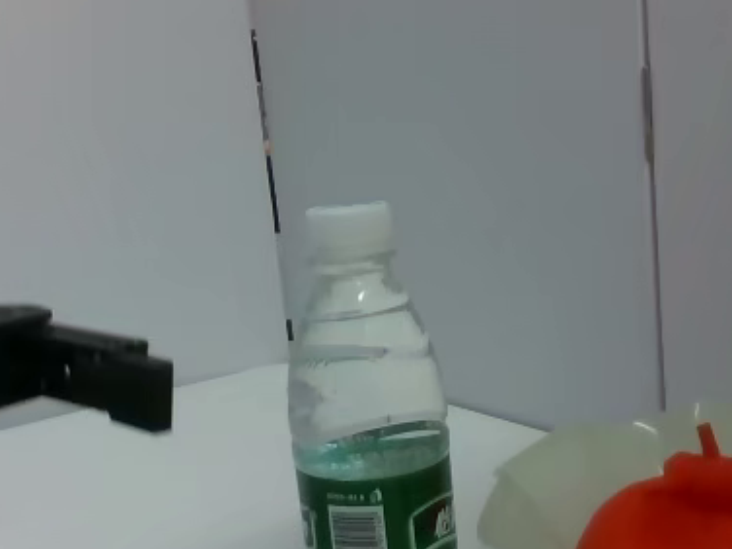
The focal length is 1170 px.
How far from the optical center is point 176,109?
0.904 meters

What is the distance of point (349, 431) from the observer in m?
0.420

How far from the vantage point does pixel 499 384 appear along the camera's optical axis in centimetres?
75.0

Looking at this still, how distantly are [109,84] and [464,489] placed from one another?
0.426 metres

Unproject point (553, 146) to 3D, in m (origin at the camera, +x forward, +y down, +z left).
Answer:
(0.669, -0.071, -0.104)

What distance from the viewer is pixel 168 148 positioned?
90.5 centimetres

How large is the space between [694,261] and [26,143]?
0.487 meters

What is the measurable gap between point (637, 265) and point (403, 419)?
25.4 centimetres

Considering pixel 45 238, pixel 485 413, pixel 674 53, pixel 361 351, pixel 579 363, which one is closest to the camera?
pixel 361 351

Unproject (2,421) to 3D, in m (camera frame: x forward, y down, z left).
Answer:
(0.863, 0.109, 0.271)

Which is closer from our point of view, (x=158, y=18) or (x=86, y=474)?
(x=86, y=474)

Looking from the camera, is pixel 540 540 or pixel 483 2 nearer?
pixel 540 540

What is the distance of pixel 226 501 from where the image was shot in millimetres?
657

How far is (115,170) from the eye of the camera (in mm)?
885

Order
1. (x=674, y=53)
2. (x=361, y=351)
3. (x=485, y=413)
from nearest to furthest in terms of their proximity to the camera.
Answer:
(x=361, y=351), (x=674, y=53), (x=485, y=413)

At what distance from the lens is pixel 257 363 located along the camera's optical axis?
3.160ft

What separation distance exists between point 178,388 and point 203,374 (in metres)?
0.024

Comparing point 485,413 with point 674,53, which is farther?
point 485,413

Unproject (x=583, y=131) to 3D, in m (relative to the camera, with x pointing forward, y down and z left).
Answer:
(0.648, -0.076, -0.116)

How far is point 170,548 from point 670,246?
0.978 ft

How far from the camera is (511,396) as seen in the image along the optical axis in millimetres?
742

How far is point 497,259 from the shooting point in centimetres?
72.9

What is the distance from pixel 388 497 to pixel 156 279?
0.526m
